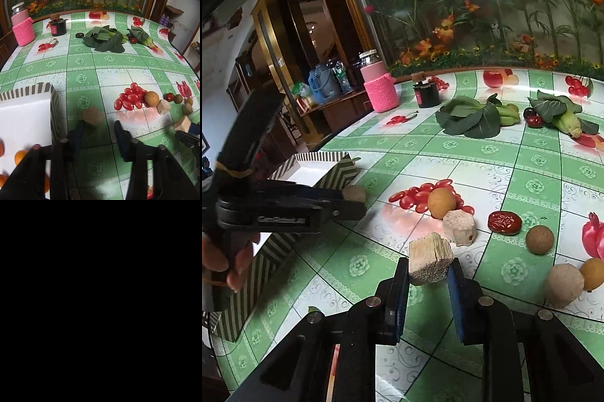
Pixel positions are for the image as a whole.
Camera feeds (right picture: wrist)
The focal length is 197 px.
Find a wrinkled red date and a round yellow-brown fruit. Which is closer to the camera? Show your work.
Wrinkled red date: at (504, 222), depth ≈ 14.8 cm
Round yellow-brown fruit: at (442, 203), depth ≈ 16.8 cm
Compare the depths: 14.8 < 16.8
Closer to the camera: wrinkled red date
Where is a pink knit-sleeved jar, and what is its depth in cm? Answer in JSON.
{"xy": [379, 89], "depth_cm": 43.3}
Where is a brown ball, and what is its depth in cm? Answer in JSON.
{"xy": [539, 240], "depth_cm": 12.7}
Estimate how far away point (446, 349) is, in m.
0.108
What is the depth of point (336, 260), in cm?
18.0
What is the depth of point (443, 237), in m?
0.170
